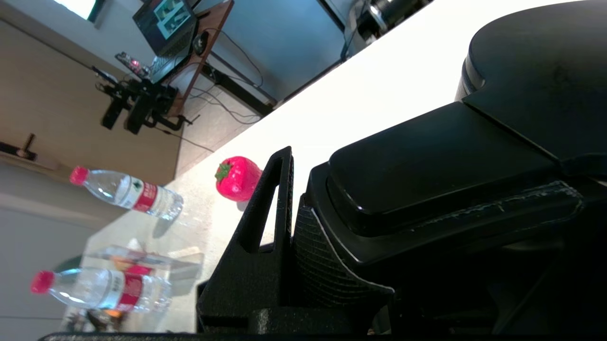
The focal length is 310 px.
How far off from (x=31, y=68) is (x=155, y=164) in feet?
3.534

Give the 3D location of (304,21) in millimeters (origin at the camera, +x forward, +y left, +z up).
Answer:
(1647, -5, 832)

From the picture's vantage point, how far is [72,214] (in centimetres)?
200.9

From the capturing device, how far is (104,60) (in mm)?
2800

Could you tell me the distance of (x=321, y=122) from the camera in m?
0.492

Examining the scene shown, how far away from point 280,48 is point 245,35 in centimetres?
21.3

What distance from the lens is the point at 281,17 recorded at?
1615 millimetres

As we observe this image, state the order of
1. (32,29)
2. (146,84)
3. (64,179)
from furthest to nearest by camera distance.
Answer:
(32,29) > (64,179) > (146,84)

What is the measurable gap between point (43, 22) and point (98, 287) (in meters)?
3.022

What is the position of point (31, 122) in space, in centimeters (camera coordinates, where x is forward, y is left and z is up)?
(205.3, 183.7, 35.8)

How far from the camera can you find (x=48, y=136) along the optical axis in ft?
6.860

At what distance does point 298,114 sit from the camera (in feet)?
1.761

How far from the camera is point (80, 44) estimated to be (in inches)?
105.00

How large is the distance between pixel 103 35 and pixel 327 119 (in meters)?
3.401

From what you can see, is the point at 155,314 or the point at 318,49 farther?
the point at 318,49

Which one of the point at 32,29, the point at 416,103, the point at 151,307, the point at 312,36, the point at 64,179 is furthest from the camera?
the point at 32,29

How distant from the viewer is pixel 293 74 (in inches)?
76.37

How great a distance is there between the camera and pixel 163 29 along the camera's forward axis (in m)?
1.380

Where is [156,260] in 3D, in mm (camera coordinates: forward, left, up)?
(524, 251, -145)

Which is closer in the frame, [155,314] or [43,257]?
[155,314]

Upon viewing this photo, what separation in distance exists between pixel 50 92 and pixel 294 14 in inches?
76.13

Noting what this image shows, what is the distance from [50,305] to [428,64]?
219.4 centimetres

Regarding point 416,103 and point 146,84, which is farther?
point 146,84
